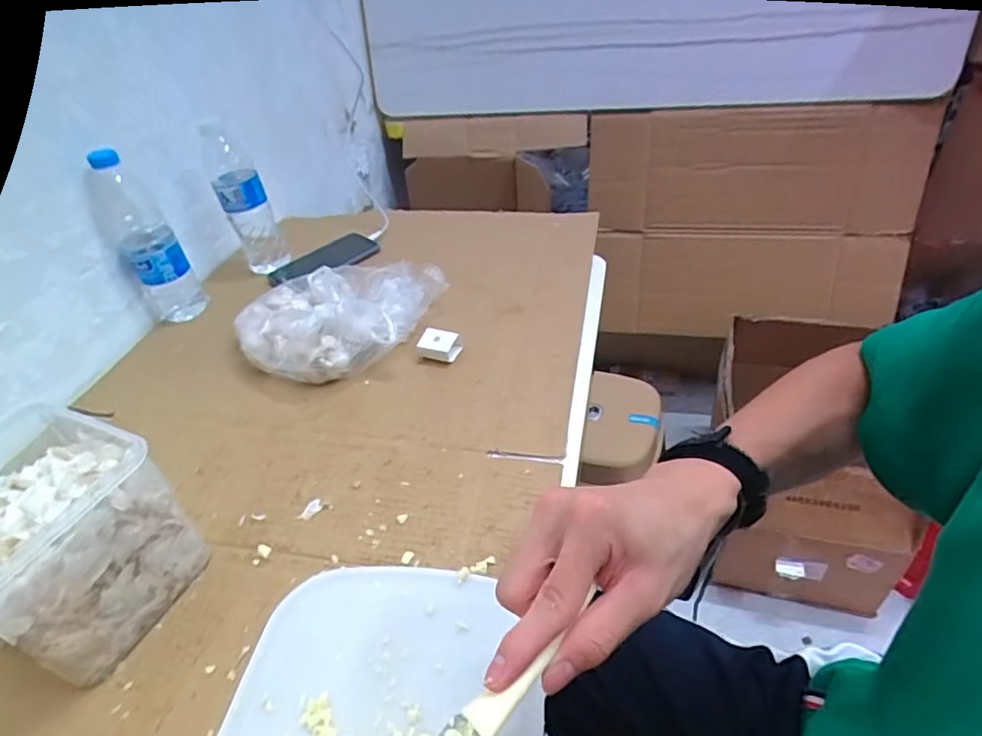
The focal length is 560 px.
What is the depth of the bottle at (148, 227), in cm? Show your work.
Opposite edges: (86, 154), (195, 318)
True span ~ 24.6 cm
Span in pixels = sqrt((195 - 86)**2 + (318 - 154)**2) = 197 px
Depth = focal length * true span / span in pixels = 560 * 24.6 / 197 = 69.9 cm
